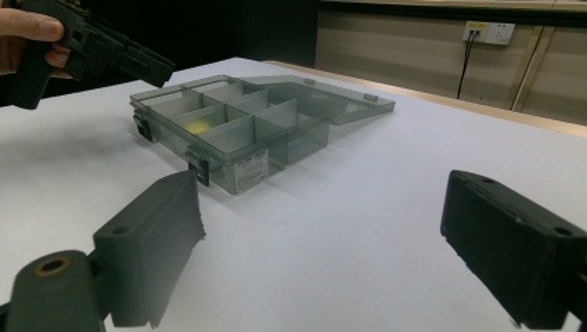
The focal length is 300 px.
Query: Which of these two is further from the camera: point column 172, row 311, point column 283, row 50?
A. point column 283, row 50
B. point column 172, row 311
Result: A. point column 283, row 50
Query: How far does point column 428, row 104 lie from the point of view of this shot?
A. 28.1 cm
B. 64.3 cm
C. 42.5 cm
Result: C. 42.5 cm
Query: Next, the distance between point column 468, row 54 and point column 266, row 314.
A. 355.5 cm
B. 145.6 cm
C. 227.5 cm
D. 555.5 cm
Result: B. 145.6 cm
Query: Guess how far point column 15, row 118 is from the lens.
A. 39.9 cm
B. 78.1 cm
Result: A. 39.9 cm
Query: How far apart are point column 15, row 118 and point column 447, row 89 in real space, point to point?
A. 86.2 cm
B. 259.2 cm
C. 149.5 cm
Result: C. 149.5 cm
